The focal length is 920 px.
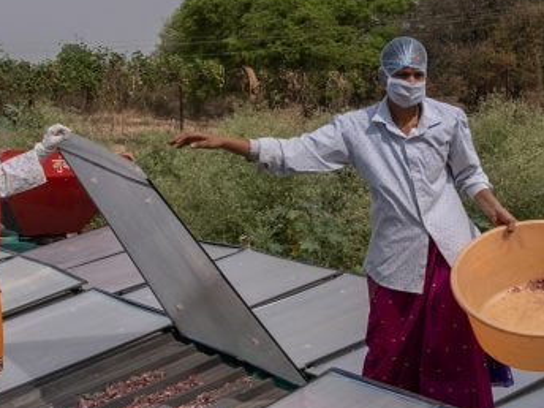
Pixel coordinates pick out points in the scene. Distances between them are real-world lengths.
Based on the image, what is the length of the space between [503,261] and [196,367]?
1.93 meters

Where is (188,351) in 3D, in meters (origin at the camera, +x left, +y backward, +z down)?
(0.45, -5.00, 0.80)

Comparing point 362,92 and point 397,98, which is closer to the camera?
point 397,98

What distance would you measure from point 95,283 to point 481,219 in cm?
284

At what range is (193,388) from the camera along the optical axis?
4.53 m

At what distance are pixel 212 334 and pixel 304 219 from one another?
3.50 m

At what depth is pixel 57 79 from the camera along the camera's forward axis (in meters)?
24.2

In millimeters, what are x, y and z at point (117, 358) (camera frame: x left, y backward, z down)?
(830, -5026, 835)

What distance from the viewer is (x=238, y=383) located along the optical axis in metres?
4.53

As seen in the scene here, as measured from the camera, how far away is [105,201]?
413cm

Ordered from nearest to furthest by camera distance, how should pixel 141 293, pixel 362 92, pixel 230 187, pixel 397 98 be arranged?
pixel 397 98 → pixel 141 293 → pixel 230 187 → pixel 362 92

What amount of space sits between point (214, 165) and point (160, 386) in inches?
198

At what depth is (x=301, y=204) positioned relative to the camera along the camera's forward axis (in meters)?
8.26

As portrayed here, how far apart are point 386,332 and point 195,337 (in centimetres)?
173

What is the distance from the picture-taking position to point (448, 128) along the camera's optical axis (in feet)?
11.5

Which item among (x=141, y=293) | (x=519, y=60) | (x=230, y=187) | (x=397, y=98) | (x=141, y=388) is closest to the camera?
(x=397, y=98)

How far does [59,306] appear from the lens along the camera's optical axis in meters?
5.92

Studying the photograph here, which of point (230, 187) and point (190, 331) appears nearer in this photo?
point (190, 331)

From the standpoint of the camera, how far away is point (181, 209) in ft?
31.0

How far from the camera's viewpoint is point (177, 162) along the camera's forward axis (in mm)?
11022

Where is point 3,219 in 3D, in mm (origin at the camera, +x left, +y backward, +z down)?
(2892, -10142, 162)

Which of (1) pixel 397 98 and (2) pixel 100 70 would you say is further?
(2) pixel 100 70

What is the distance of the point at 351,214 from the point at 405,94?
459 centimetres
